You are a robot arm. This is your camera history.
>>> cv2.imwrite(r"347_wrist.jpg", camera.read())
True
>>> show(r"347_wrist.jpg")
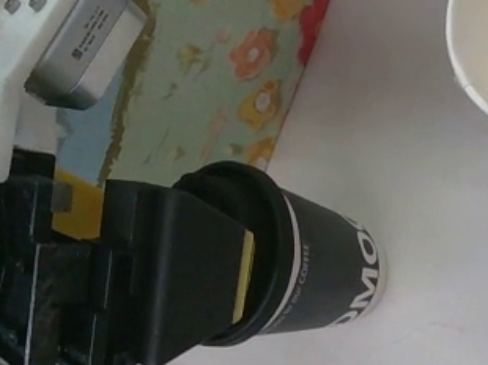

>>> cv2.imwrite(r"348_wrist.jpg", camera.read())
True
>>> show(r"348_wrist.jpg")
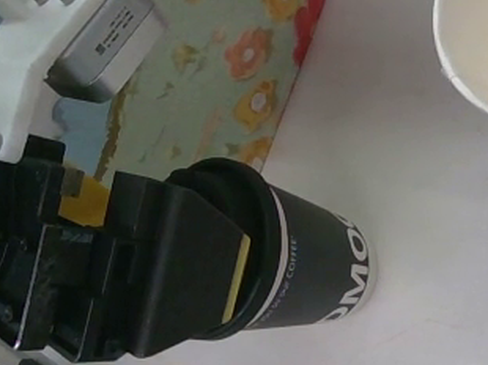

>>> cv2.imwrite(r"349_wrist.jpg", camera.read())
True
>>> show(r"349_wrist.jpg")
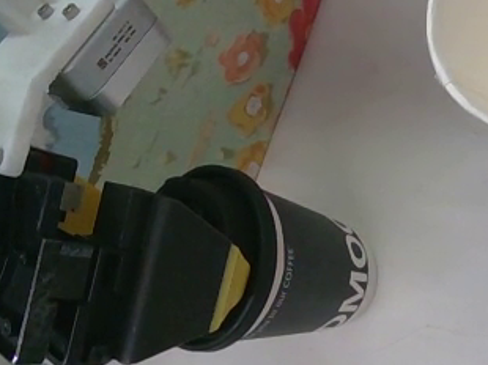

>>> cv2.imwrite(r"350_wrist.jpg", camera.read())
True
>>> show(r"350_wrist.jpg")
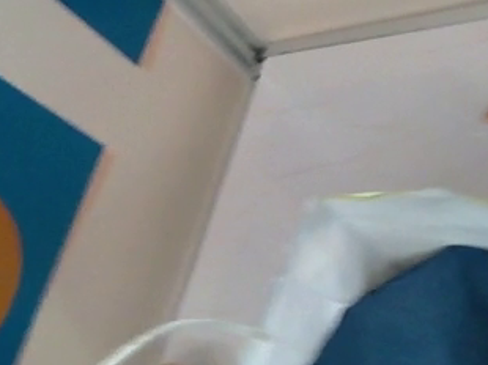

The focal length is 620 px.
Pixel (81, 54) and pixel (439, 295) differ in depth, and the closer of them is pixel (439, 295).
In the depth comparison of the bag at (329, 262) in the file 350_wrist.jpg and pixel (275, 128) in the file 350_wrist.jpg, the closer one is the bag at (329, 262) in the file 350_wrist.jpg.
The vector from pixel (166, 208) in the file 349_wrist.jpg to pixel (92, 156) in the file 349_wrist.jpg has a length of 147 mm.
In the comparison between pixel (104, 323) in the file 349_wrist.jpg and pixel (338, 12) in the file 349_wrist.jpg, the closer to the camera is pixel (104, 323) in the file 349_wrist.jpg.
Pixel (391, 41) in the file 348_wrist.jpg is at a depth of 385 mm.
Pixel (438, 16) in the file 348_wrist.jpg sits 189 mm from the camera.
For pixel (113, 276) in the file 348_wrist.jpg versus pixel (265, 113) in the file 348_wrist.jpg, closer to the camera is pixel (113, 276) in the file 348_wrist.jpg.
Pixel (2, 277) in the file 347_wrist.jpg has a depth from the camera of 201 mm.
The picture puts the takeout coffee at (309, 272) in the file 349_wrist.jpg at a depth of 291 mm.
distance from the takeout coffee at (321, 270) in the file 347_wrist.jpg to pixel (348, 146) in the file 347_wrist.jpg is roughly 123 mm
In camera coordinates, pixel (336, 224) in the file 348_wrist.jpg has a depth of 330 mm.
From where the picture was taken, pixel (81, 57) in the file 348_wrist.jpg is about 223 mm away.
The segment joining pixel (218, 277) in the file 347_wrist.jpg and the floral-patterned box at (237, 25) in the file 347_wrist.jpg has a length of 202 mm.
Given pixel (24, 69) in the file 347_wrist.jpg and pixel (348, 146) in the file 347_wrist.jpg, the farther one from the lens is pixel (348, 146) in the file 347_wrist.jpg.
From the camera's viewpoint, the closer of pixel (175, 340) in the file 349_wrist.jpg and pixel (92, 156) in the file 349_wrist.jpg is pixel (175, 340) in the file 349_wrist.jpg.
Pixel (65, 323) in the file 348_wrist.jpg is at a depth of 208 mm.
